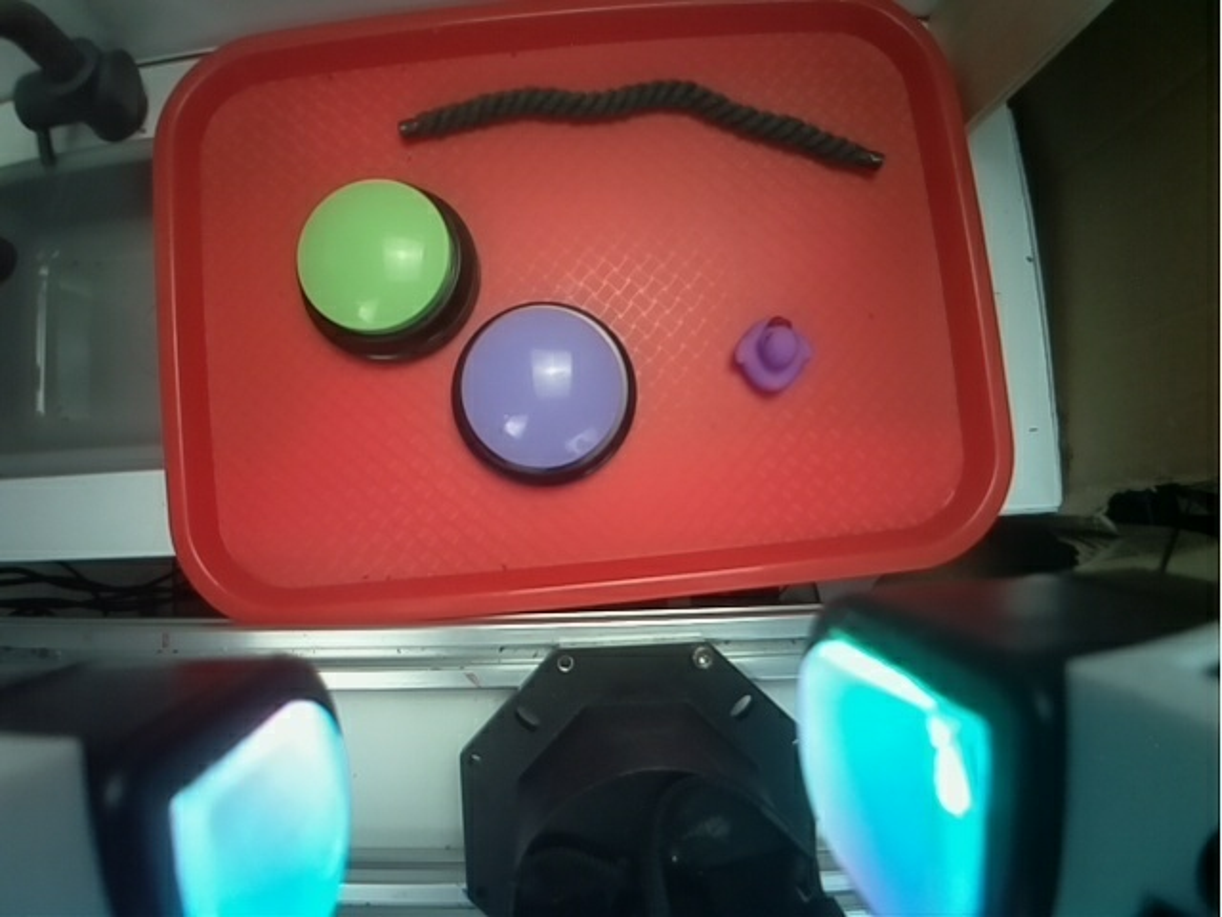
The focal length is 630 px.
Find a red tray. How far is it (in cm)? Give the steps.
Pixel: (249, 547)
Edges: (162, 343), (986, 261)
Span in the image = √((986 − 162)² + (343 − 261)²) = 828 px
Real span ≈ 41.7 cm
Distance = focal length × real span ÷ span in the image = 630 × 41.7 ÷ 828 = 31.7 cm
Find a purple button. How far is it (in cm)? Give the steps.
Pixel: (543, 390)
Edges: (453, 393), (634, 393)
Span in the image = 634 − 453 = 181 px
Real span ≈ 8.3 cm
Distance = focal length × real span ÷ span in the image = 630 × 8.3 ÷ 181 = 28.9 cm
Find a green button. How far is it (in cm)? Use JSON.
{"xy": [382, 260], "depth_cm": 28.2}
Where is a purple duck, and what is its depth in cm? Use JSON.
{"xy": [774, 354], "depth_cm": 29.0}
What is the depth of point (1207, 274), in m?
0.23
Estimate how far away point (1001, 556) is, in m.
0.32
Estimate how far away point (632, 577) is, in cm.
30.0
